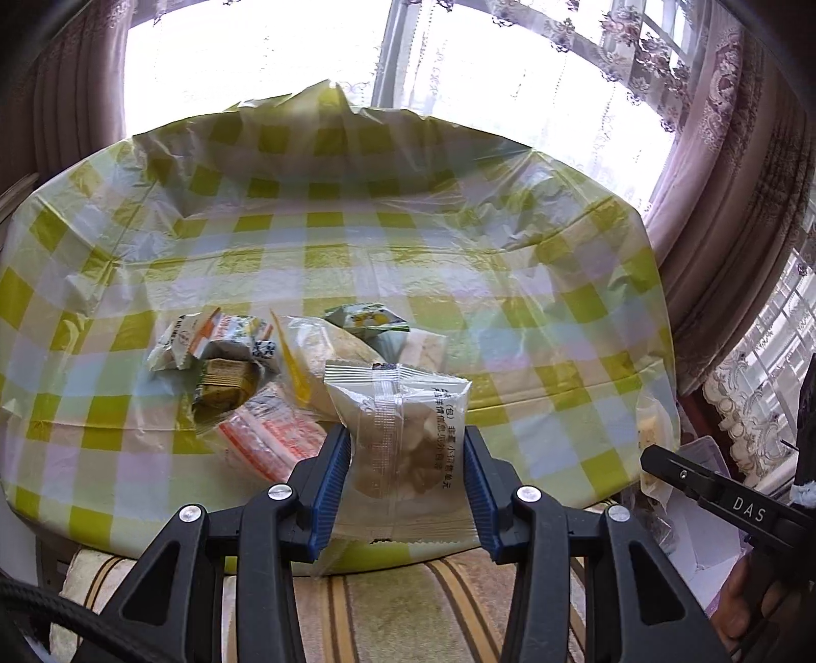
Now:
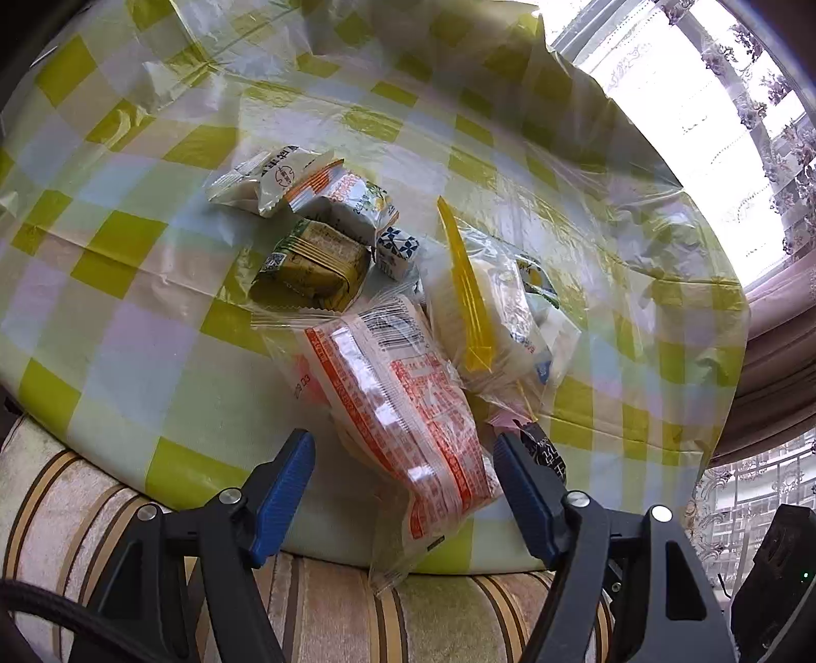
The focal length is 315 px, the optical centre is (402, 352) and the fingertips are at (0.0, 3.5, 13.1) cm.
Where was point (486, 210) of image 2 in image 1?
[343, 285]
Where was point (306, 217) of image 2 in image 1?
[206, 359]
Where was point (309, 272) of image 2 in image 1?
[218, 393]
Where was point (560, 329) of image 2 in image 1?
[423, 344]
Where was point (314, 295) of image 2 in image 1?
[229, 405]
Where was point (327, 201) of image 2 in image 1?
[214, 343]
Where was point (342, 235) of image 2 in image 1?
[231, 361]
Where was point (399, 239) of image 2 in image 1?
[262, 347]
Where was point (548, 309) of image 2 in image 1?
[406, 335]
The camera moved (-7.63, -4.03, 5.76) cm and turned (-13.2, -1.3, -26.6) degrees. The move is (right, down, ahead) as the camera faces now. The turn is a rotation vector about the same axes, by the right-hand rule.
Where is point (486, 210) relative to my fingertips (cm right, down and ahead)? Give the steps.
In image 1: (343, 285)
Lens distortion: too large to triangulate
Estimated depth ≈ 25.6 cm
Right of the camera ≈ 7.6 cm
Down from the camera ≈ -12.7 cm
Offset = (right, down, depth) - fingertips = (7.6, -12.7, 25.6) - (0.0, 3.5, 13.1) = (7.6, -16.2, 12.5) cm
Would the fingertips close on that exact spot? no
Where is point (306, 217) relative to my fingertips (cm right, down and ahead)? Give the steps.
In image 1: (206, 359)
Lens distortion: too large to triangulate
Estimated depth ≈ 15.8 cm
Right of the camera ≈ -5.3 cm
Down from the camera ≈ -7.5 cm
Offset = (right, down, depth) - fingertips = (-5.3, -7.5, 15.8) - (0.0, 3.5, 13.1) = (-5.3, -11.0, 2.7) cm
Would the fingertips close on that exact spot? no
